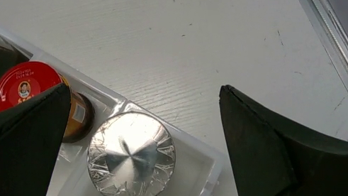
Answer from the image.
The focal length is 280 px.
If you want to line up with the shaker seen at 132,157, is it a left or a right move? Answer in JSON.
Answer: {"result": "left"}
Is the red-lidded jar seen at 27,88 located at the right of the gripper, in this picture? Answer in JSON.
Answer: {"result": false}
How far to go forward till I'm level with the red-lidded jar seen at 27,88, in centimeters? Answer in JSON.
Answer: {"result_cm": 5.9}
